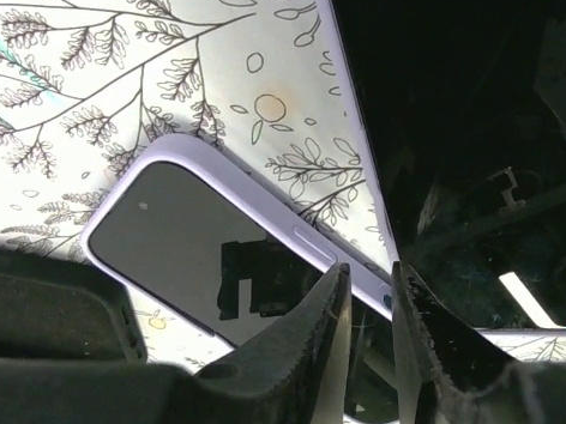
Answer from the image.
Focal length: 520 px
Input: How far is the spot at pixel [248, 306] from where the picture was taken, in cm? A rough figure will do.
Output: 20 centimeters
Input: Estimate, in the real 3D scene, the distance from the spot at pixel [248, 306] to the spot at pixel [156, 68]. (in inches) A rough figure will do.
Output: 4 inches
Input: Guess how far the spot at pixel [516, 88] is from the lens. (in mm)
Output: 110 millimeters
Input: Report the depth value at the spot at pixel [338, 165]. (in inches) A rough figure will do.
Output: 6 inches
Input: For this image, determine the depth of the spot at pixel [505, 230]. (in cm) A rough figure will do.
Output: 14 centimeters
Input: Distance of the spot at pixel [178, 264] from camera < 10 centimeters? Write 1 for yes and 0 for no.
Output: 0
